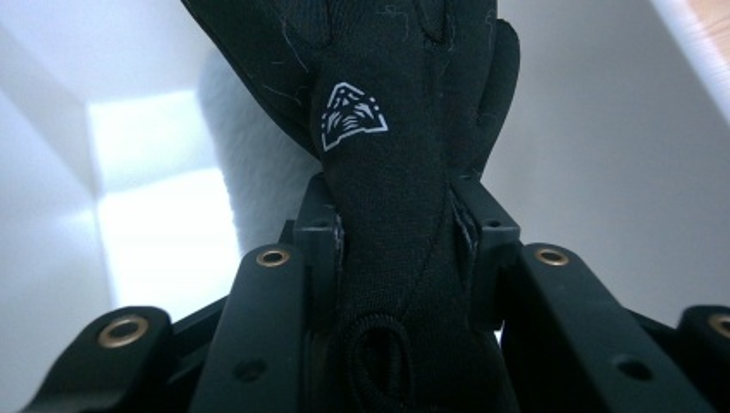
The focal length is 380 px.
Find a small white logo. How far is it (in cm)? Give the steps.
Position in the image: (350, 116)
Edges: (322, 121), (374, 103)
Apparent span = √((374 - 322)² + (121 - 103)²) = 55 px
Actual span ≈ 1.4 cm
Depth = focal length · actual span / apparent span = 380 · 1.4 / 55 = 9.7 cm
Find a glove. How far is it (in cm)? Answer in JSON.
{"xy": [365, 73], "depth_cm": 9.5}
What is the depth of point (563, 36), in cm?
29.5
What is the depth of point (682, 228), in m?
0.258
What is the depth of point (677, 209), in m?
0.262
